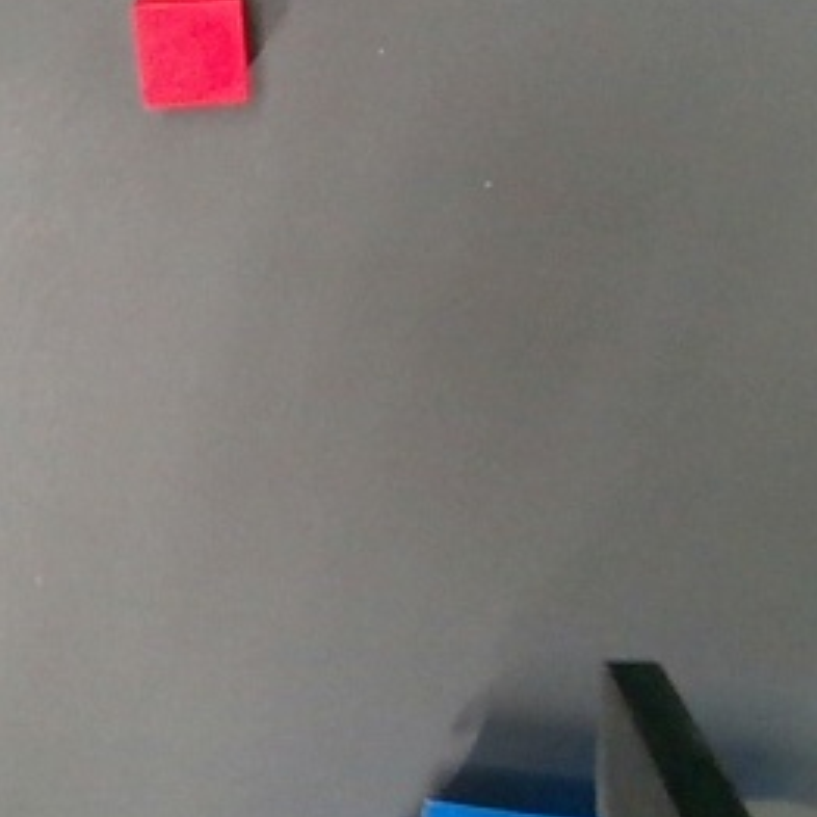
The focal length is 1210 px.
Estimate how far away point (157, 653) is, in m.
0.574
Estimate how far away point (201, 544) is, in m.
0.543
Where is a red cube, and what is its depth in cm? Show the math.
Pixel: (191, 45)
Endpoints: (139, 45), (244, 40)
Size in the image = √((244 - 139)² + (45 - 40)²) = 105 px
Actual size ≈ 3.5 cm
Distance from the camera = focal length · actual size / size in the image = 1210 · 3.5 / 105 = 40.3 cm
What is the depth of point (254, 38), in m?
0.432
